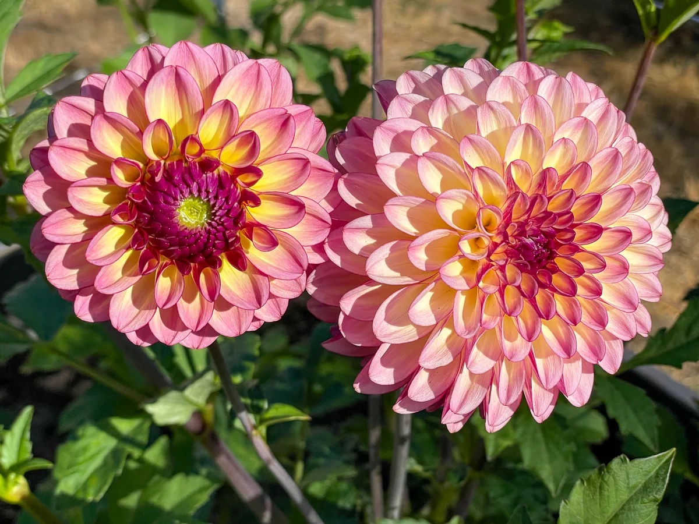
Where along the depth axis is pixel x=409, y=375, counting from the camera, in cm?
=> 26.8
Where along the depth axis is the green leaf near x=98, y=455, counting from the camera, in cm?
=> 36.8
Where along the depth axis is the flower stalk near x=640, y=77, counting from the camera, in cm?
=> 32.8
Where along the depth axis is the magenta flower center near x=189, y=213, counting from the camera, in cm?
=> 26.7
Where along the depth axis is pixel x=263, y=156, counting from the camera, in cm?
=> 26.3
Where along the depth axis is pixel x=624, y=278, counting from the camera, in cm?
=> 26.6
